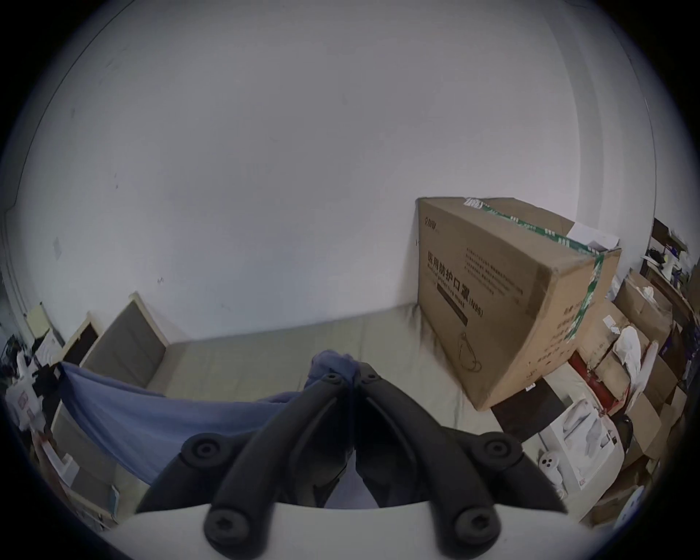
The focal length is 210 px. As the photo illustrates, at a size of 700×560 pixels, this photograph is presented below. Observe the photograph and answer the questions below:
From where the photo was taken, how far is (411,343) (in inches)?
30.25

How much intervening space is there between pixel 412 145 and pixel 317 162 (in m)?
0.353

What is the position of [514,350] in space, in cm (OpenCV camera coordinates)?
(35.7, 15.1, 33.8)

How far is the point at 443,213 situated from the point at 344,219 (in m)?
0.361

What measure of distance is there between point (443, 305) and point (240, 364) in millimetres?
863

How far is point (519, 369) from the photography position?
36.9 cm

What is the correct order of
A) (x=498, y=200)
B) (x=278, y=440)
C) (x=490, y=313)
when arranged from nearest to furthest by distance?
(x=278, y=440), (x=490, y=313), (x=498, y=200)

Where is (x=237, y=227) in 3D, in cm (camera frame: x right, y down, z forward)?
(-44.0, -20.6, 71.7)

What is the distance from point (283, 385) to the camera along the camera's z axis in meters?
0.672

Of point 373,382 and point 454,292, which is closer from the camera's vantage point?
point 373,382

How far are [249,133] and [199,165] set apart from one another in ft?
0.758

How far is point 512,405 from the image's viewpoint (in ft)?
1.456

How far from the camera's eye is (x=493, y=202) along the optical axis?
679 millimetres

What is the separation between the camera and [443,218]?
0.596 metres

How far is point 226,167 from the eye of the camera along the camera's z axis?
597mm

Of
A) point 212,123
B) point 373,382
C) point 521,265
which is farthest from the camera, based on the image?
point 212,123

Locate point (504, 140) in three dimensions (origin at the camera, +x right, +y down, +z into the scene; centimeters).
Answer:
(67.9, -61.4, 60.3)

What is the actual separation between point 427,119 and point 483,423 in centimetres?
104.2

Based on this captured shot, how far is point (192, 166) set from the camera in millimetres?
560

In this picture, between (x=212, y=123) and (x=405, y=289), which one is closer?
(x=212, y=123)

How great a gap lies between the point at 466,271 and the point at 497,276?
133 mm

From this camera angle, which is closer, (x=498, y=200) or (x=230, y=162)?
(x=230, y=162)

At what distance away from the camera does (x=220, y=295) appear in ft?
2.779
